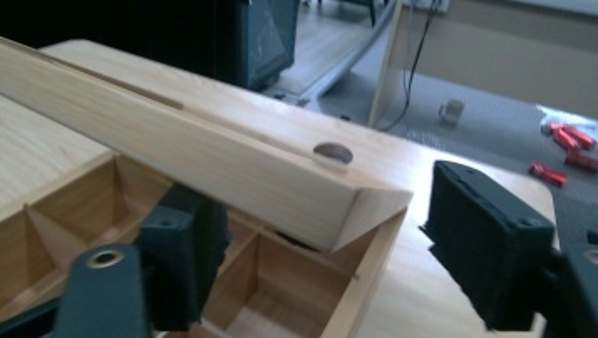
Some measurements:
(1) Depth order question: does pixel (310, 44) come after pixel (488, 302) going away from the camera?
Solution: Yes.
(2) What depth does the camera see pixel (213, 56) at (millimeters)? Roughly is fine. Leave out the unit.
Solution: 1618
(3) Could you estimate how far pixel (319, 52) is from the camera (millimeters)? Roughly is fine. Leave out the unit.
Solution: 2642
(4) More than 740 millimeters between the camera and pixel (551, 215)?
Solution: No.
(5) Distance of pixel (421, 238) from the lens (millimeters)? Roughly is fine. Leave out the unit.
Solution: 348
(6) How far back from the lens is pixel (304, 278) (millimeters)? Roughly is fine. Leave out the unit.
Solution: 243
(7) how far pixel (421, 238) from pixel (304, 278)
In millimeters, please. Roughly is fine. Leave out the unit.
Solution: 154
